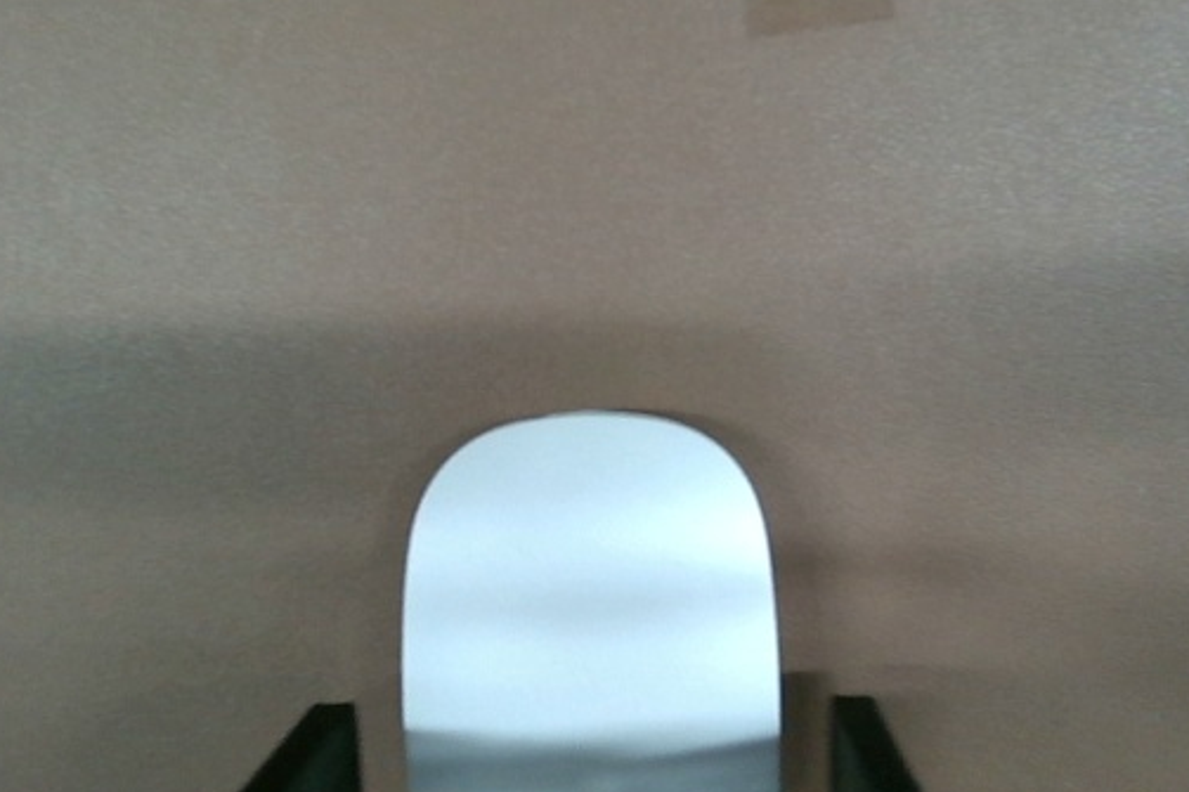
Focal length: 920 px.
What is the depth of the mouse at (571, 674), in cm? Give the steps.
Real size ≈ 5.9 cm
Opposite edges: (403, 674), (781, 674)
Apparent size = 781 - 403 = 378 px
Distance = focal length · real size / apparent size = 920 · 5.9 / 378 = 14.4 cm
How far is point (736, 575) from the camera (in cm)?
14.2
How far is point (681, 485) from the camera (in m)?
0.14
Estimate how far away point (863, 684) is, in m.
0.16
